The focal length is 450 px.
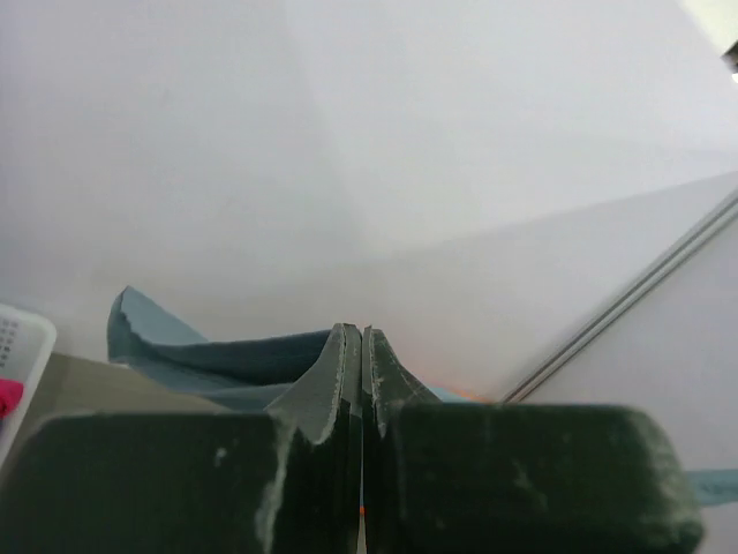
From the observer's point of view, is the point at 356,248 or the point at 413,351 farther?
the point at 413,351

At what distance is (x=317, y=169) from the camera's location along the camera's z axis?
2.078ft

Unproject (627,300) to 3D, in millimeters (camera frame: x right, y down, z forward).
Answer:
(546, 45, 952)

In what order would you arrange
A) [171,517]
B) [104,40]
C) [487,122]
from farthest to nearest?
1. [487,122]
2. [104,40]
3. [171,517]

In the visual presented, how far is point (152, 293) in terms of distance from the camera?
2.301 feet

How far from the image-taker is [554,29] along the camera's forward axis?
0.581m

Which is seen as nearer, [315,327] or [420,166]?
[420,166]

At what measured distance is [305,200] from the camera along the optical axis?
0.660 m

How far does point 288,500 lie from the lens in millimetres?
37

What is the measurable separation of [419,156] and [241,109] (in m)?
0.252

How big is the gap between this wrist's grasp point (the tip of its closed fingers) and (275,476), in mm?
117

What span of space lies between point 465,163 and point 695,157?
0.430 m

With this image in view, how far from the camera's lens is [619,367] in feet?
3.075

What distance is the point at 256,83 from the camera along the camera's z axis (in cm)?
54.6

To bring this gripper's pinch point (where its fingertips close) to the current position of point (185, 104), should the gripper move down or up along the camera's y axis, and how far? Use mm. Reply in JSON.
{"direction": "up", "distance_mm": 230}

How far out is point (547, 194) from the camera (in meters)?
0.752

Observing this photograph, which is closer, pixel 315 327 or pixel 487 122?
pixel 487 122

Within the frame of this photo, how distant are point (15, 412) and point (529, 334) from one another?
890mm

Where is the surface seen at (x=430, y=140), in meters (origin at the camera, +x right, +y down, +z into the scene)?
(0.086, -0.198, 0.643)

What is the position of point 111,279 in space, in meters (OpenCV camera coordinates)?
(-0.386, 0.001, 0.670)

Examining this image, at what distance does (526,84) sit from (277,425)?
68.7 centimetres

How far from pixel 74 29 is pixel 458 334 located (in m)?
0.769

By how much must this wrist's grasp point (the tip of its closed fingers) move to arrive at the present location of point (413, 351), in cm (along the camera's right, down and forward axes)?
(9.2, 12.9, 78.3)

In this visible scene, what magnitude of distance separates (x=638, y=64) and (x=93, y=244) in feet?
2.660

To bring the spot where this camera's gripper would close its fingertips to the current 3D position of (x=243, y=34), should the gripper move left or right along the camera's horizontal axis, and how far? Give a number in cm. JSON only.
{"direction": "left", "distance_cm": 14.0}

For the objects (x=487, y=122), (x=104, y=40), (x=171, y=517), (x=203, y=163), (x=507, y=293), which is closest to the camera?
(x=171, y=517)

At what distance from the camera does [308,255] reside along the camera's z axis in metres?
0.723
